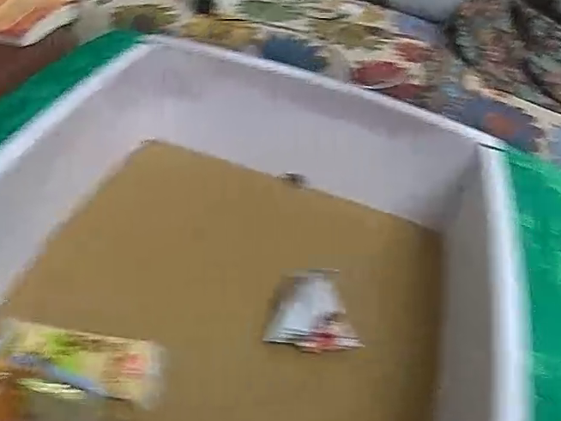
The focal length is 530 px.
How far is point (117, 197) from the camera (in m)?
0.43
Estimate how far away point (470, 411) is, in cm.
25.8
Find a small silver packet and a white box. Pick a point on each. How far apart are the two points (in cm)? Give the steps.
Small silver packet: pixel (311, 314), depth: about 35.1 cm
White box: pixel (74, 95), depth: about 35.9 cm
Difference in the image plane: about 23.0 cm
Depth difference = 35.9 - 35.1 = 0.8 cm
Distance = sqrt(difference in the image plane^2 + depth difference^2) = sqrt(23.0^2 + 0.8^2) = 23.0 cm
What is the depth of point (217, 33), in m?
0.90
